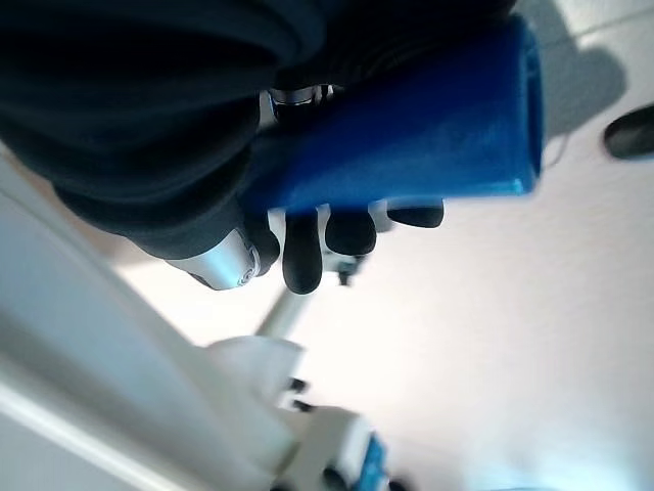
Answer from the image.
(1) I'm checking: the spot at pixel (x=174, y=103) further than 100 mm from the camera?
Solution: Nope
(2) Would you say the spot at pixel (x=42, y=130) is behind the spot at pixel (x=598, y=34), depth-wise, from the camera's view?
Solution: Nope
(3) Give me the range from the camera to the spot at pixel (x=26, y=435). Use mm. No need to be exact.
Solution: ~162 mm
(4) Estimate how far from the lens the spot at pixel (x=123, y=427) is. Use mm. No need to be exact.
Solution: ~180 mm
